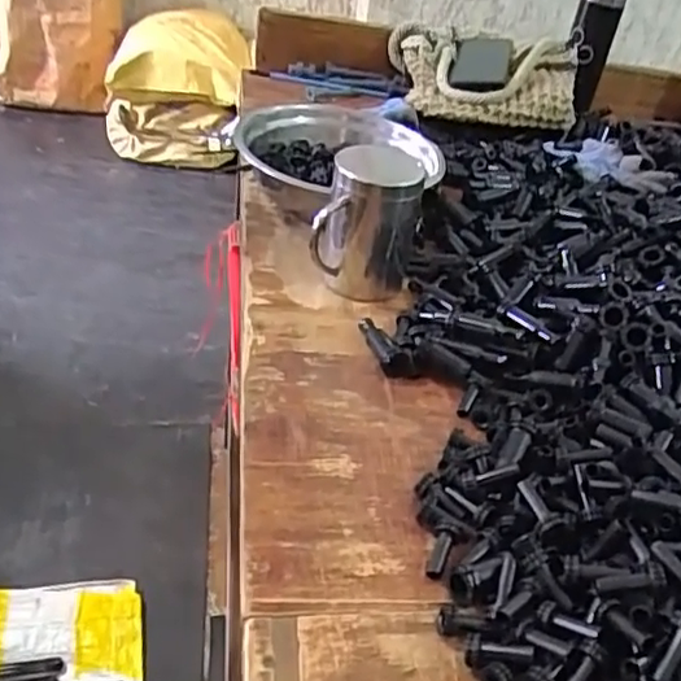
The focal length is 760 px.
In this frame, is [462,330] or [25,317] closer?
[462,330]

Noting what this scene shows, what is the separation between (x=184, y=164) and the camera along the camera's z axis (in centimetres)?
229.4

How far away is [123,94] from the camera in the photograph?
7.078 ft

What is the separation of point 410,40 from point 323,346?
634mm

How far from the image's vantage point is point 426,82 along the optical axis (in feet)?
3.299

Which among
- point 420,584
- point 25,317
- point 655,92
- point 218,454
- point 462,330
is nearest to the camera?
point 420,584

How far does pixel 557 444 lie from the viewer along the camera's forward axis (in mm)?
518

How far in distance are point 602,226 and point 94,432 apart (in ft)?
3.618

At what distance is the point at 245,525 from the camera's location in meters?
0.480

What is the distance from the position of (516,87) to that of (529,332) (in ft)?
1.635

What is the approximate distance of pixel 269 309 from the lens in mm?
661

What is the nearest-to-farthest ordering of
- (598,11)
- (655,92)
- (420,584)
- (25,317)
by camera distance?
1. (420,584)
2. (598,11)
3. (655,92)
4. (25,317)

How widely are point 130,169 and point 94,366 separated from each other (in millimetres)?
891

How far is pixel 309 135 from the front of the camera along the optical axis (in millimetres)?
886

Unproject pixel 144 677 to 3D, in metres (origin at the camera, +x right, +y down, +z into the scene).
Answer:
(-0.286, 0.495, 1.129)

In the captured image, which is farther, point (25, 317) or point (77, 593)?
point (25, 317)

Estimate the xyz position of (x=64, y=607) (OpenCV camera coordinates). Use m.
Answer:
(-0.420, 0.408, 1.185)

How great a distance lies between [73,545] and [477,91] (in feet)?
3.173

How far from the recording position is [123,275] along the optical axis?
6.284 feet

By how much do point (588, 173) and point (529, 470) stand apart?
0.513 meters

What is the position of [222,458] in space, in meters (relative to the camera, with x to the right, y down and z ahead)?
(-0.227, 0.229, 1.484)

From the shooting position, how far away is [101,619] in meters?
1.173
